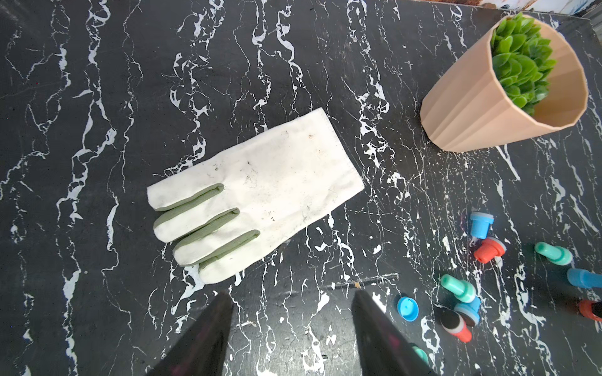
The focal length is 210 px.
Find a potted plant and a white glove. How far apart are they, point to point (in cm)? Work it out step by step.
Potted plant: at (489, 107), depth ≈ 23.6 cm
White glove: at (261, 188), depth ≈ 27.1 cm
Difference across the image ≈ 27.6 cm
Depth difference = 27.1 − 23.6 = 3.5 cm
Distance = √(difference across the image² + depth difference²) = √(27.6² + 3.5²) = 27.8 cm
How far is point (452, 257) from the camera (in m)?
0.31
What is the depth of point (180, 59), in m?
0.29
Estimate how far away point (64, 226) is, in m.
0.23
